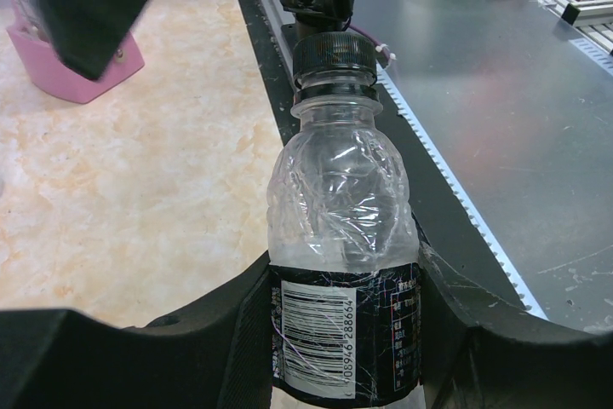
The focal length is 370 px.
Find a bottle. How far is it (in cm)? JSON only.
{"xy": [340, 233], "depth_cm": 10.6}
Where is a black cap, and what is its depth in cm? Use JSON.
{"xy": [333, 50], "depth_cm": 11.8}
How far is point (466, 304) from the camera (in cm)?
8.9
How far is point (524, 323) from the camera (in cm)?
7.4
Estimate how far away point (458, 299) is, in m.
0.094
